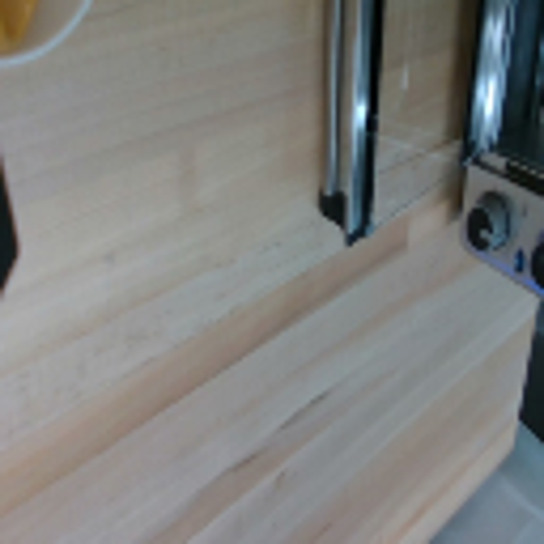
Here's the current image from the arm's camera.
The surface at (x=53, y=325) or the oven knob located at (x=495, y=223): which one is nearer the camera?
It's the surface at (x=53, y=325).

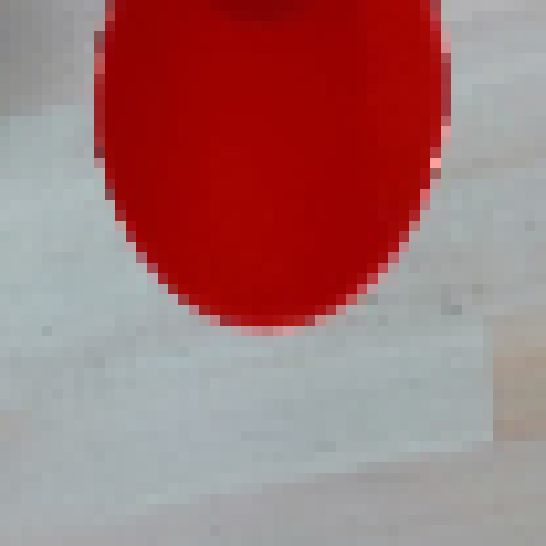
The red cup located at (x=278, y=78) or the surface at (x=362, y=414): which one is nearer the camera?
It's the red cup located at (x=278, y=78).

